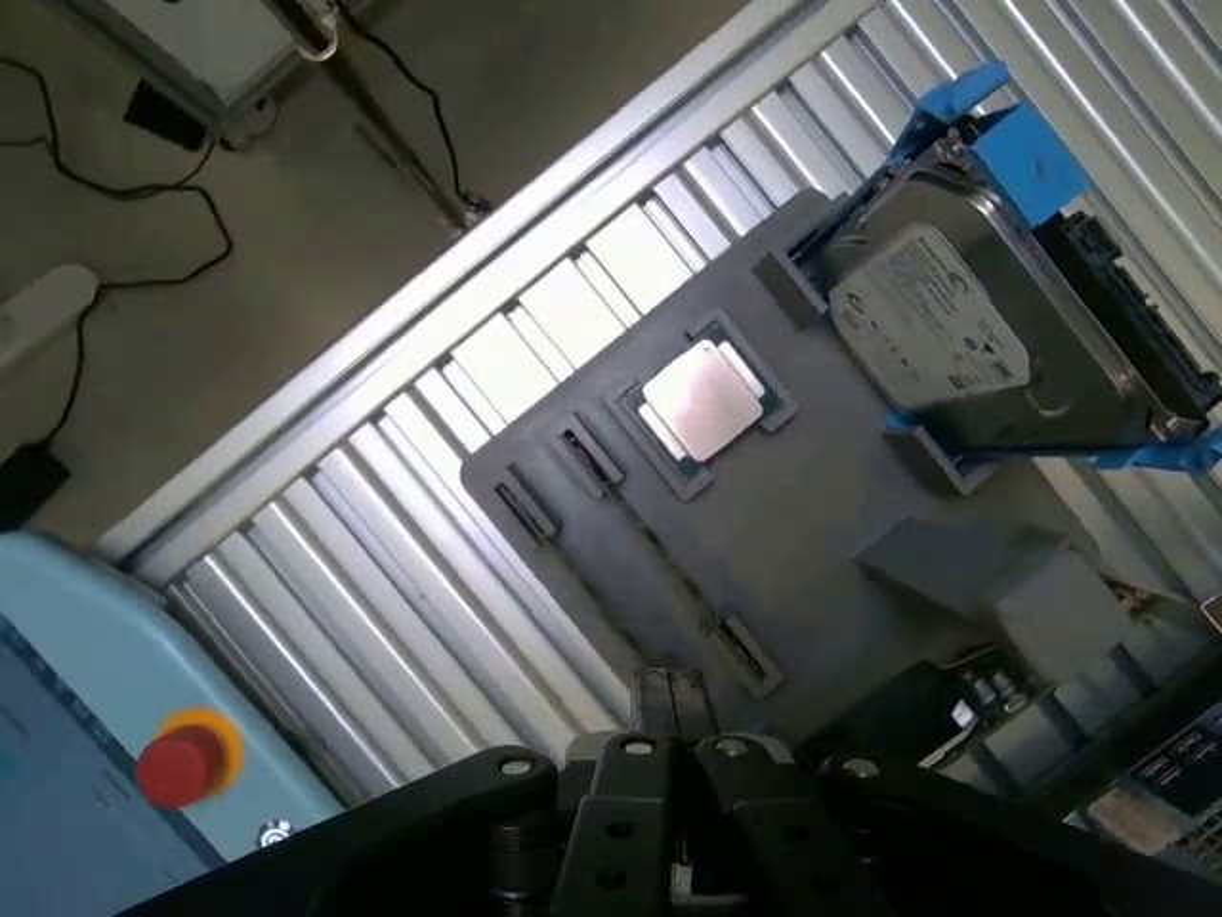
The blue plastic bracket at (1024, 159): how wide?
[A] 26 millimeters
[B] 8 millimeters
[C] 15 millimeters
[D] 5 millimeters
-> A
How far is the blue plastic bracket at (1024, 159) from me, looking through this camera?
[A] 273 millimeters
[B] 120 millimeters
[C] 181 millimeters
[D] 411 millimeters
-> C
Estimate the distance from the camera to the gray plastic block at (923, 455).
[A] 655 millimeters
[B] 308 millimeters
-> B
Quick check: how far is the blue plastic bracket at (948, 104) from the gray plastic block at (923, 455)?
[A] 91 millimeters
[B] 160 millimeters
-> B
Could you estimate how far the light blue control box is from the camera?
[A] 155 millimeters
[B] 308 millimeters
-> B
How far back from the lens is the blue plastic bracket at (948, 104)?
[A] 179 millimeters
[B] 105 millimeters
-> A
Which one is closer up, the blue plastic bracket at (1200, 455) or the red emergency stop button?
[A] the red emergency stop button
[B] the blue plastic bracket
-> B
